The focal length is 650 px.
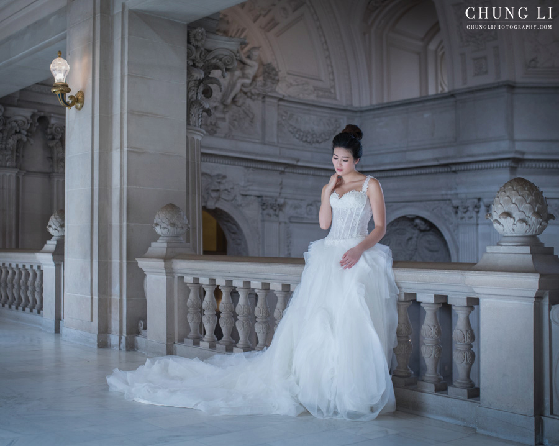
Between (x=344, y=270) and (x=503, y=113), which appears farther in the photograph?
(x=503, y=113)

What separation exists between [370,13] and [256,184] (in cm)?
615

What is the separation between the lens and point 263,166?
1659 centimetres

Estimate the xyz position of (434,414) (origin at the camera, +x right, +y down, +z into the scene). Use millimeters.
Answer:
(1027, 1266, 4277)

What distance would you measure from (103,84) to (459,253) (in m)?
11.0

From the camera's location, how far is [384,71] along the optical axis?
1858cm

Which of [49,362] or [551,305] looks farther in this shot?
[49,362]

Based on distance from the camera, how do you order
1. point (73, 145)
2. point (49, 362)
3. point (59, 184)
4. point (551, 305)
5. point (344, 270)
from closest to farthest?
point (551, 305), point (344, 270), point (49, 362), point (73, 145), point (59, 184)

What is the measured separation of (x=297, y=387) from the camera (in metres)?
4.38

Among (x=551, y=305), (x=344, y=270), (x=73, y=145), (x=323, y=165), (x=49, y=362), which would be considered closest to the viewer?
(x=551, y=305)

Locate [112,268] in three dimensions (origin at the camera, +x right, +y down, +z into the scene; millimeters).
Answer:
(-1921, 519, 7434)

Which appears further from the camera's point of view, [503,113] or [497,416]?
[503,113]

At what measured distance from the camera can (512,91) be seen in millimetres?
15531

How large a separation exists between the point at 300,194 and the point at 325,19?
193 inches

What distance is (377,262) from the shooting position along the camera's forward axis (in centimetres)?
444

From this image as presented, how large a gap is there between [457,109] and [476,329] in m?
5.67

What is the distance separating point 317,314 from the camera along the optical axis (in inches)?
172

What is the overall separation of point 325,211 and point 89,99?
4107 millimetres

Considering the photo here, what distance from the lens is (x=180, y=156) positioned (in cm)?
776

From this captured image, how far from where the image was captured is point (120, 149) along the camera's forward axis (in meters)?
7.37

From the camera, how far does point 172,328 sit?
6.70 metres

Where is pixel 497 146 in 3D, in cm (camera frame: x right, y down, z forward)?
(521, -183, 1540)

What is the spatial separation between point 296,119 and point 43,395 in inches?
526
